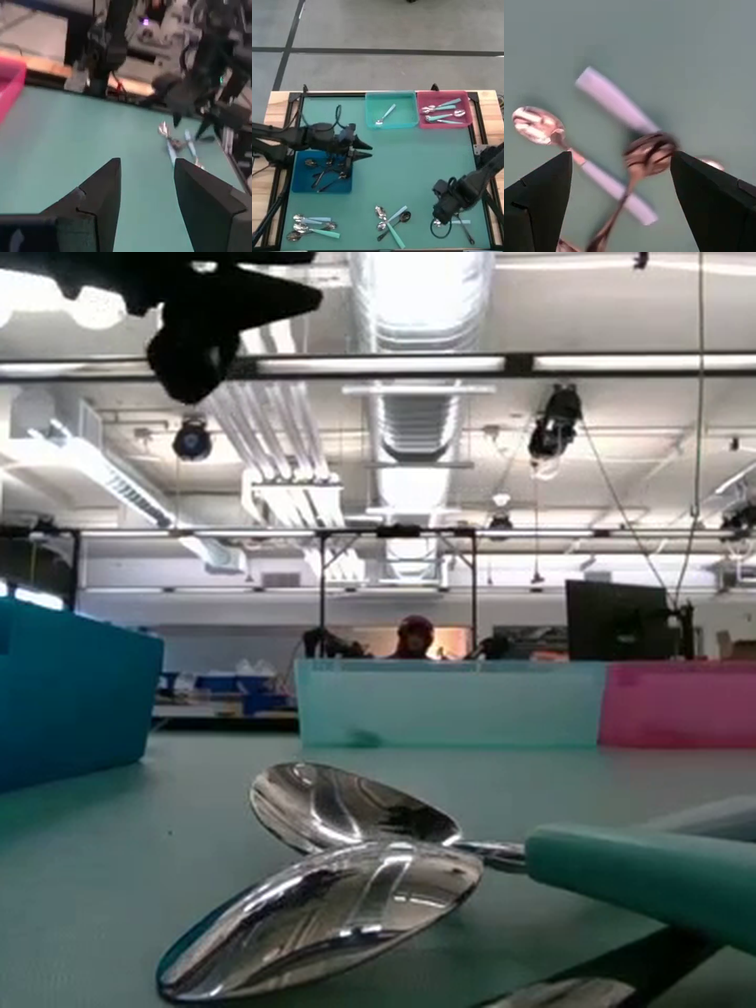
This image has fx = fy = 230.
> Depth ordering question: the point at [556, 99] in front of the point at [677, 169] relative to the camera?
no
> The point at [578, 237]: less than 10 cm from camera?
no
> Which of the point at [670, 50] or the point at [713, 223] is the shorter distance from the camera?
point at [713, 223]
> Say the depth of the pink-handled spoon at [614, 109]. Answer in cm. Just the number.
17.3
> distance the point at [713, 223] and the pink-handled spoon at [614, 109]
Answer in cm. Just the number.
11.1
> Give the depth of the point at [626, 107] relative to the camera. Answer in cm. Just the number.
17.2
